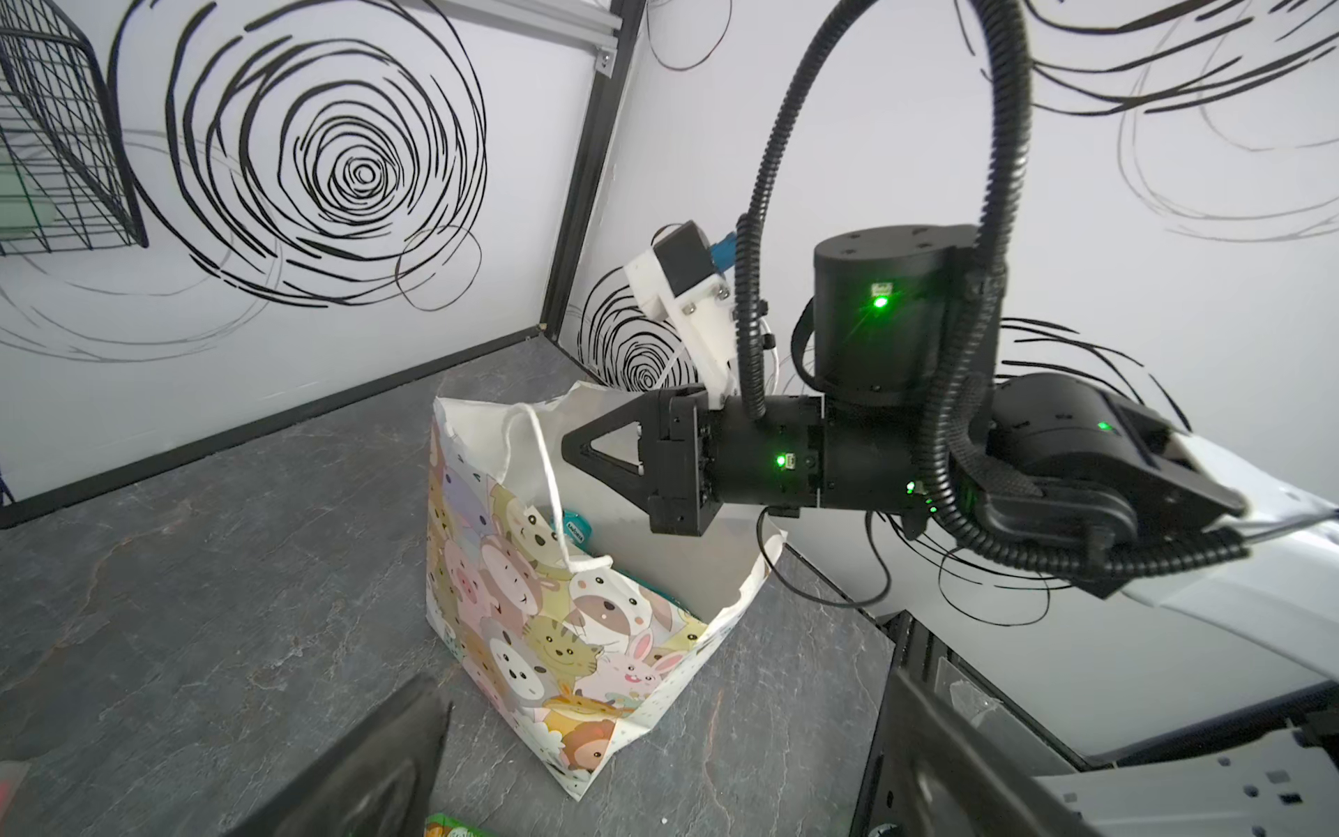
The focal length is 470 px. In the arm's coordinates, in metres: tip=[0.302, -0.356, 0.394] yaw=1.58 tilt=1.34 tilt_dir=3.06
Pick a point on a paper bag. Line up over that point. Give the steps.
Paper bag: pixel (565, 629)
Where the gripper would land: below the image
Offset right in the image ~ 0.005 m
Offset up in the image ~ 0.091 m
Image right, in the arm's axes = (cos(yaw), sin(yaw)) = (cos(1.58), sin(1.58)) = (-0.009, 1.000)
Image up, in the arm's axes = (-sin(yaw), cos(yaw)) = (-1.000, -0.009)
Move = offset right * image right + offset up * image up = 0.005 * (-0.009, 1.000) + 0.091 * (-1.000, -0.009) = (-0.091, 0.004) m
Target = tip + move = (0.302, -0.356) + (-0.091, 0.004) = (0.211, -0.352) m
Length of the move = sqrt((-0.091)**2 + 0.004**2) = 0.091 m
Lined up before the move (within 0.02 m)? 0.091 >= 0.02, so no
